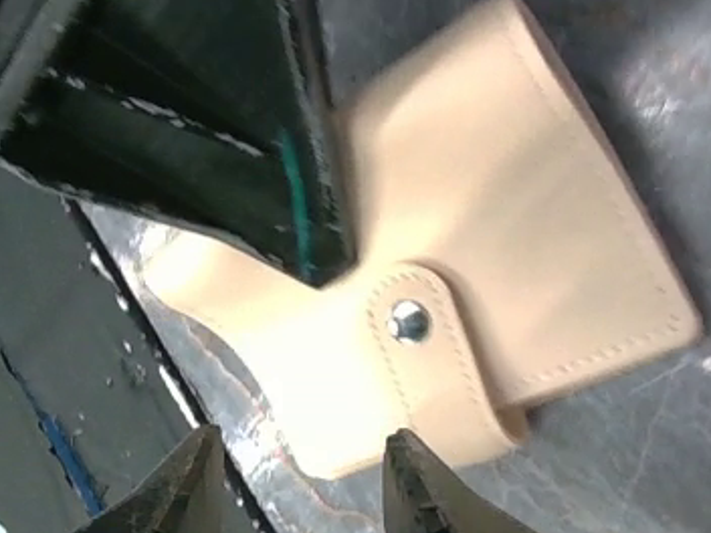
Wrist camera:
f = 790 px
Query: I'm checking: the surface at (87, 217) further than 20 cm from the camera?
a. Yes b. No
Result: a
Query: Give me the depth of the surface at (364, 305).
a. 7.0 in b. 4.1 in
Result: a
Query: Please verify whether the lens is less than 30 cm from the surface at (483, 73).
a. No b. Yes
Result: b
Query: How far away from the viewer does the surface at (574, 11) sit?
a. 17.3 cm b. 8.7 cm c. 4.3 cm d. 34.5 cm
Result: a
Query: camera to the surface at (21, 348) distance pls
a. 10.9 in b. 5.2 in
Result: a
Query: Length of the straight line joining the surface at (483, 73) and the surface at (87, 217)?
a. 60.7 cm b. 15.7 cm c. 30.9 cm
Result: b
